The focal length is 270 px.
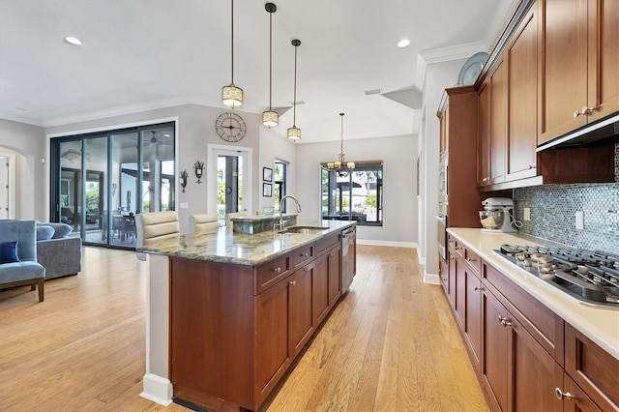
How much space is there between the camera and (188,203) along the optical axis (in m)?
5.42

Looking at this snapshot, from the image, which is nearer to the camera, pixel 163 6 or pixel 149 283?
pixel 149 283

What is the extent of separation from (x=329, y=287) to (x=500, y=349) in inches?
59.6

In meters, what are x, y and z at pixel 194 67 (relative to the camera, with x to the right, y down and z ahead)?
(-1.81, -2.20, 4.25)

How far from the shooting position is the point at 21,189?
6.79 m

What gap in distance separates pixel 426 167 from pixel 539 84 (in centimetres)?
251

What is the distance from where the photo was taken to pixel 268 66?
4.22 meters

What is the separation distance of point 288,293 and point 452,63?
12.7 ft

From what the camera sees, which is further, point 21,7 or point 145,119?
point 145,119

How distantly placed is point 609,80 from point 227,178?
5669mm

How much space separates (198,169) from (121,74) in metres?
1.95

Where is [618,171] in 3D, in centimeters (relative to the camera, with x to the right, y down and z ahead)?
(166, -18, 144)

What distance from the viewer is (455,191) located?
2.86 m

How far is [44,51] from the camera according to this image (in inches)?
150

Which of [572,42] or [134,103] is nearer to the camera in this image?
[572,42]

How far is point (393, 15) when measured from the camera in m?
3.05

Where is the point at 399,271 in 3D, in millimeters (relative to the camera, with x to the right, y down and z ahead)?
(1517, 1095, 4500)

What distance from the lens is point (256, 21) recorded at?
3.14m

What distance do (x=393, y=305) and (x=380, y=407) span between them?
63.2 inches

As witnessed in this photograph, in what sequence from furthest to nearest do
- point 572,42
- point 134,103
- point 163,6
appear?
point 134,103
point 163,6
point 572,42

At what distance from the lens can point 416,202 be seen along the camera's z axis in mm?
6781

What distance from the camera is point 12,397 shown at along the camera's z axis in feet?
5.21

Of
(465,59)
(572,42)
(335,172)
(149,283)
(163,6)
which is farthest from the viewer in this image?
(335,172)
